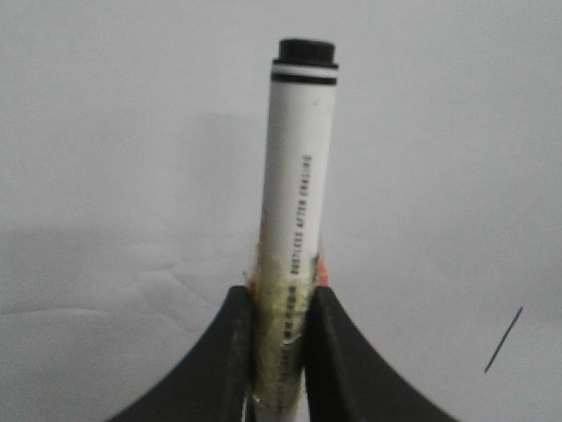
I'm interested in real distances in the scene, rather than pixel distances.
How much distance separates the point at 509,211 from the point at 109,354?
0.613 feet

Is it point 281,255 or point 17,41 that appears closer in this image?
point 281,255

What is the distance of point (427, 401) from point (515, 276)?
7.08 inches

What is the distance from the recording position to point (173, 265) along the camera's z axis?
17.5cm

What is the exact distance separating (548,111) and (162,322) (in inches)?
7.24

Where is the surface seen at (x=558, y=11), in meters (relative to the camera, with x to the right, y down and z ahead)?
(0.107, -0.077, 0.168)

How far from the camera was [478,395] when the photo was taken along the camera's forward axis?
25.9 cm

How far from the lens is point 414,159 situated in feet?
0.587

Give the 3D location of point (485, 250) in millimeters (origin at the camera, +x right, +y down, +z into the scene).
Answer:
(97, 19, 210)

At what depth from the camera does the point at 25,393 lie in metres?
0.187

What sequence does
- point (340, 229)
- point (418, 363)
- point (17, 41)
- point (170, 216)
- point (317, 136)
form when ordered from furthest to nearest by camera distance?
point (418, 363), point (340, 229), point (170, 216), point (17, 41), point (317, 136)

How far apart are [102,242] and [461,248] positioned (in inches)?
6.15

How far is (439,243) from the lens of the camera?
0.202 m

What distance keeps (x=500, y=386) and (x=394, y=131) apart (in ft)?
0.588

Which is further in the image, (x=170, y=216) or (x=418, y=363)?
(x=418, y=363)

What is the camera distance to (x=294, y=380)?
11.2 centimetres

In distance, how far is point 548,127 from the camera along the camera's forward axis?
187mm

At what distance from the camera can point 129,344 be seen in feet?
0.615

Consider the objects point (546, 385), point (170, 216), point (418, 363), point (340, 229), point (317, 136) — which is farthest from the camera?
point (546, 385)

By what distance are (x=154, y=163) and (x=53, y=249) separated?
0.049 m

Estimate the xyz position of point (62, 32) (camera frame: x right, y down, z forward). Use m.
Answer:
(-0.066, -0.054, 0.132)

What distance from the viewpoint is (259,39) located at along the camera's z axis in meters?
0.146

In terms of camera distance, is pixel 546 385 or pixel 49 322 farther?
pixel 546 385
